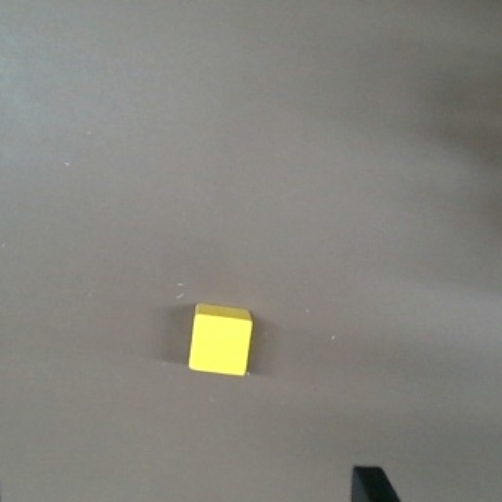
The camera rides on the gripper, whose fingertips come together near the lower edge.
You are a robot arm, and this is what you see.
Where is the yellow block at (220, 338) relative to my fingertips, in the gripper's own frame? 1.4 centimeters right, 4.6 centimeters down, 34.8 centimeters forward
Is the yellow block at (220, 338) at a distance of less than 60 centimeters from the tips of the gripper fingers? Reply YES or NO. YES
